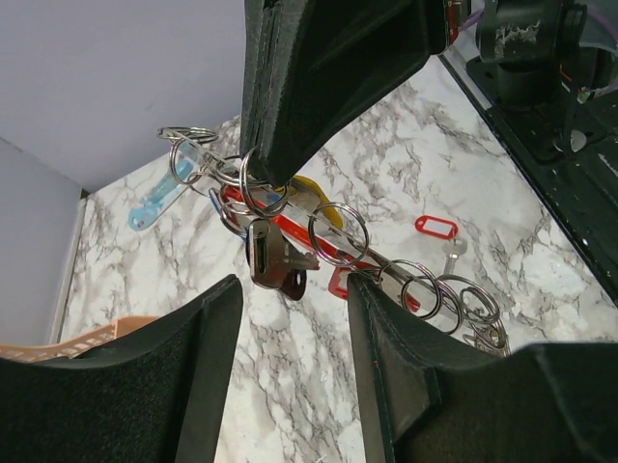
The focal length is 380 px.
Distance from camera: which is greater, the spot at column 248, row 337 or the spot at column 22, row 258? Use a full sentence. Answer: Checking the spot at column 248, row 337 against the spot at column 22, row 258, the farther from the camera turns out to be the spot at column 22, row 258.
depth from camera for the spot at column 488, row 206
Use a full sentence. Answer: The spot at column 488, row 206 has a depth from the camera of 16.2 inches.
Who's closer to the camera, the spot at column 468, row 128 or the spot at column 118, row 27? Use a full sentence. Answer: In this photo, of the spot at column 468, row 128 and the spot at column 118, row 27, the one closer to the camera is the spot at column 468, row 128.
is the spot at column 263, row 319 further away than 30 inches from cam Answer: no
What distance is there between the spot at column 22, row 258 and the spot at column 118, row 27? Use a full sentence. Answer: A straight line from the spot at column 22, row 258 to the spot at column 118, row 27 would be 16.3 inches long.
